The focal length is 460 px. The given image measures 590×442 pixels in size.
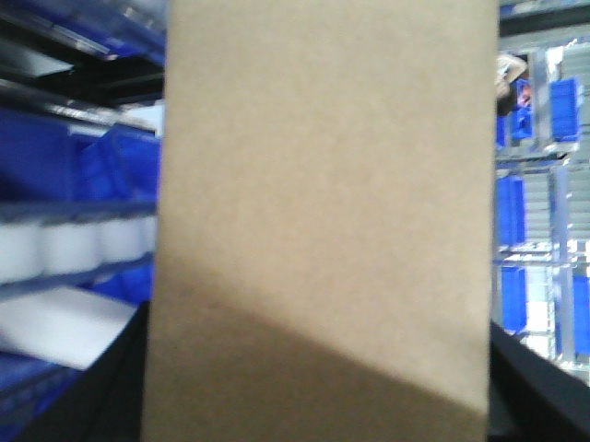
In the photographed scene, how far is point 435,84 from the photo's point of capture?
7.8 cm

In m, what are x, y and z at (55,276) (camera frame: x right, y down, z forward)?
(-0.108, 0.032, 0.207)

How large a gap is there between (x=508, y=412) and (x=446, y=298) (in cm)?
2.3

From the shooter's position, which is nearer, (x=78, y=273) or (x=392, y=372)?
(x=392, y=372)

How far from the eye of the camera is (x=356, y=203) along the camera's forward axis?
0.08 metres

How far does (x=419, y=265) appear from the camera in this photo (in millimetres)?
77

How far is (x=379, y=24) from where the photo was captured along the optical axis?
0.08 m

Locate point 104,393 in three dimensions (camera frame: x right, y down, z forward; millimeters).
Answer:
(-31, 31, 75)

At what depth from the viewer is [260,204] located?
3.15 inches

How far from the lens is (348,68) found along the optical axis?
7.9 cm

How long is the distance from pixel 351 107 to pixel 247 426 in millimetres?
57

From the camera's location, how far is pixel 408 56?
79mm

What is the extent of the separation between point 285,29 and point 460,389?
6.8 cm

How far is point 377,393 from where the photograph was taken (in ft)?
0.25

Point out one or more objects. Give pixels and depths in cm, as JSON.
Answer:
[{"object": "cardboard box", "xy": [323, 184], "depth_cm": 7.9}]

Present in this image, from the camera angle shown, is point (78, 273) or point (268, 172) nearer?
point (268, 172)
